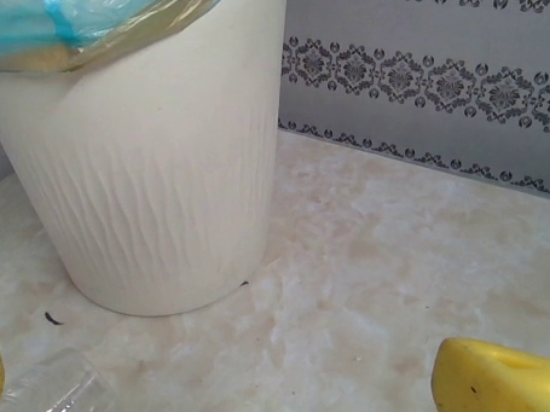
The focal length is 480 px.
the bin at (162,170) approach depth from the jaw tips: 8.7 inches
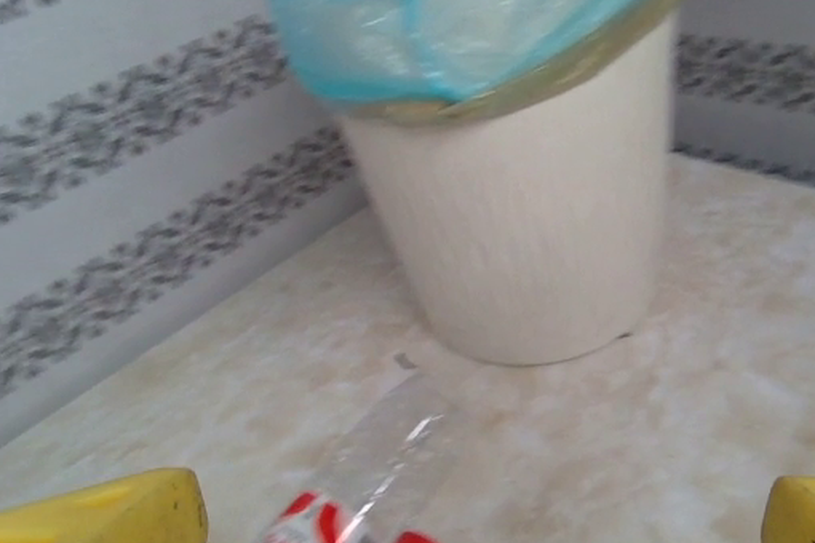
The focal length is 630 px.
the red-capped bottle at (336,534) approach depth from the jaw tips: 7.3 inches
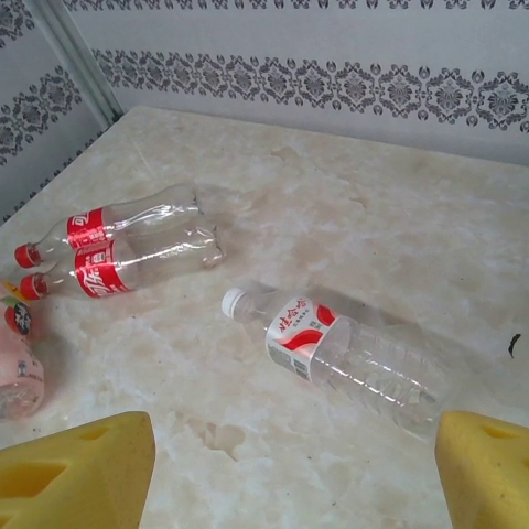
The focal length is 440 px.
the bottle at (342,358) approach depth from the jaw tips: 8.4 inches
